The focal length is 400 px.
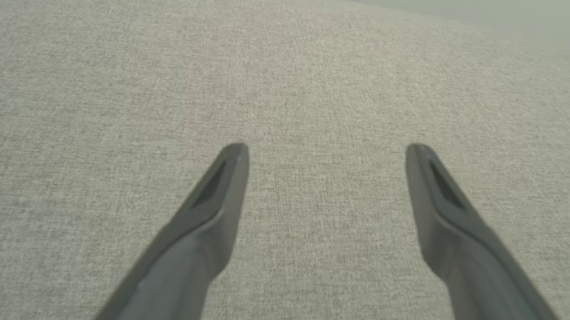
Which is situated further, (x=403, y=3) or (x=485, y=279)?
(x=403, y=3)

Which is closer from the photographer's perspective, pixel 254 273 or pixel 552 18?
pixel 254 273

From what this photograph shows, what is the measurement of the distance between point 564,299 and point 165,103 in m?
0.229

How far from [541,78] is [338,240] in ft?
0.905

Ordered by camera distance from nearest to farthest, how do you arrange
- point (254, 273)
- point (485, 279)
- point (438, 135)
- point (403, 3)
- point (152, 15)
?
point (485, 279) → point (254, 273) → point (438, 135) → point (152, 15) → point (403, 3)

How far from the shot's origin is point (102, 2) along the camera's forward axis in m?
0.306

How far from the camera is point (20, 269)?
155mm

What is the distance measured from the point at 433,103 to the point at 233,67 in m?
0.140

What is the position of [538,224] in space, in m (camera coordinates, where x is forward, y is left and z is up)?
(0.207, -0.140, -0.035)

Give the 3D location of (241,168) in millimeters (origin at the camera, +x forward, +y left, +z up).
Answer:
(99, 10, -2)

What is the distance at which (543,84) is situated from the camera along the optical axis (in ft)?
1.062

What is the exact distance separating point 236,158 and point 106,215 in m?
0.103

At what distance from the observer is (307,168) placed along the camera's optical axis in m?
0.208

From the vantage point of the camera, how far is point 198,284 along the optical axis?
0.255 ft

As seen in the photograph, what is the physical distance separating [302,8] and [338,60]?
0.105 metres

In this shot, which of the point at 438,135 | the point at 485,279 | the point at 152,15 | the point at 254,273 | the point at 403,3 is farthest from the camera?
the point at 403,3

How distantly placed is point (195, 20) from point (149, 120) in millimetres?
124

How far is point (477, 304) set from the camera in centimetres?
6.5

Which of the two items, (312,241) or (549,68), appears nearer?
(312,241)

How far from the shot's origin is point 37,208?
17.3 cm

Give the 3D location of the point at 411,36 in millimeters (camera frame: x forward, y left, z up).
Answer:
(353, -119, 116)

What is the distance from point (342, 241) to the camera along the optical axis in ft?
0.596

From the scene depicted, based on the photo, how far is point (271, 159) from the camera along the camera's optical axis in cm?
20.9
